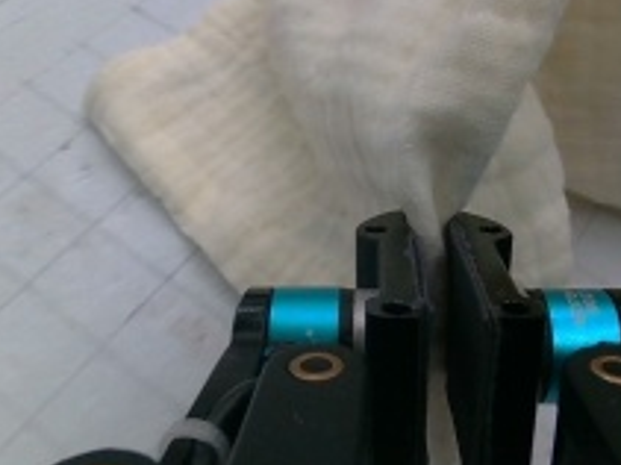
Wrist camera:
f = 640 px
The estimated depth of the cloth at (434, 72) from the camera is 9.3 centimeters.
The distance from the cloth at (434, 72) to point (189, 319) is 7.9 centimeters.
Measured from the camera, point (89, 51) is 18.6 centimeters away.
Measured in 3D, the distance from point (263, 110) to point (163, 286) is 5.5 centimeters.
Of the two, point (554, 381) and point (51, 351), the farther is point (51, 351).
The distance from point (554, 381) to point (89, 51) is 15.9 centimeters.
